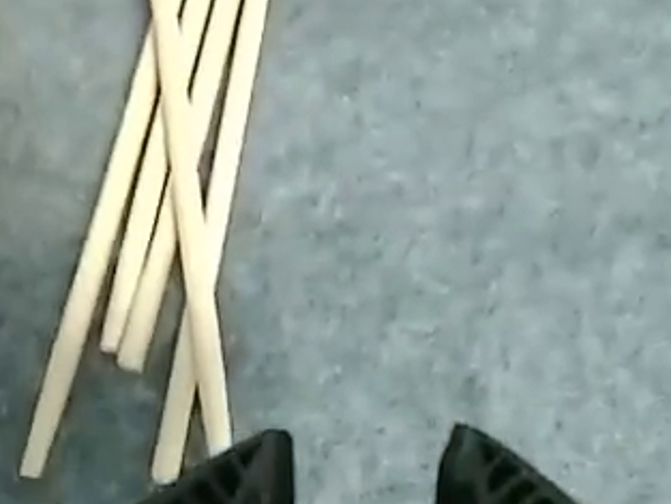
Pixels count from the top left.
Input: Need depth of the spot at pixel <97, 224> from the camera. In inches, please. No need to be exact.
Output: 8in
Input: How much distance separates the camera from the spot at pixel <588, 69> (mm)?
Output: 220mm
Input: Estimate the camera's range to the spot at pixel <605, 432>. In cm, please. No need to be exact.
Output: 20cm
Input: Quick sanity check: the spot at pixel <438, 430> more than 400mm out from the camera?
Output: no
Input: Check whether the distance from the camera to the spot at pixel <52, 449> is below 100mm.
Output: no
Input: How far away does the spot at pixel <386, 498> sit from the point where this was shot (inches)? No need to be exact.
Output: 8in
